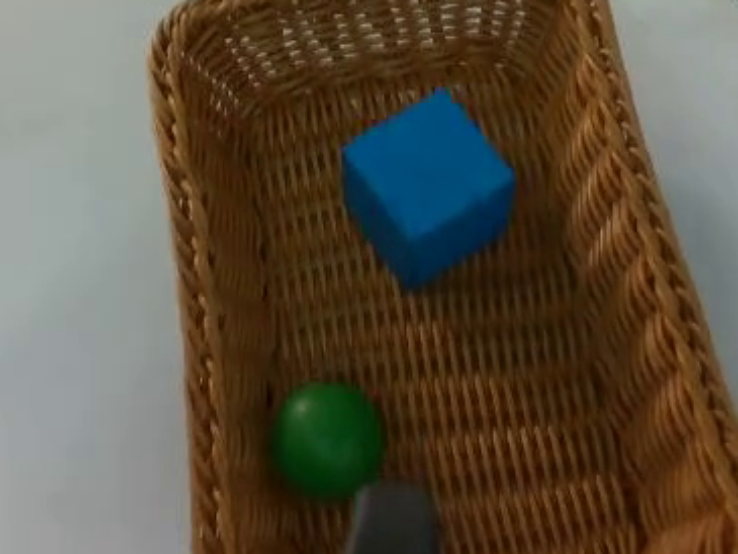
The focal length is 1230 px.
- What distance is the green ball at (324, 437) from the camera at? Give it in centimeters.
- Depth: 44.8 centimeters.
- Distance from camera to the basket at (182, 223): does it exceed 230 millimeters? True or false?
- True.
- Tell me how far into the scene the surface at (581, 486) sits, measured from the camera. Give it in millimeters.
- It's about 482 millimeters away.
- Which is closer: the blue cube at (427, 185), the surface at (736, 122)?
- That's the blue cube at (427, 185).
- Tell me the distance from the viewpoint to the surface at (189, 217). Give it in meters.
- Around 0.476 meters.
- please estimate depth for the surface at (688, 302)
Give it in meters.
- 0.456 meters or so.
